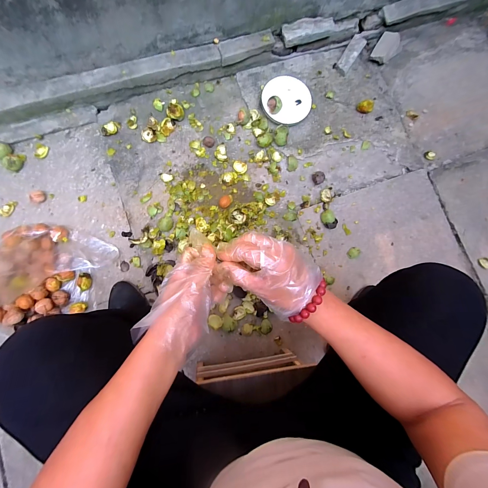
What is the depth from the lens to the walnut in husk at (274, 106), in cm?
83.9
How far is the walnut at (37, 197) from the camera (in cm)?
72.5
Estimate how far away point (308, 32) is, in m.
0.82
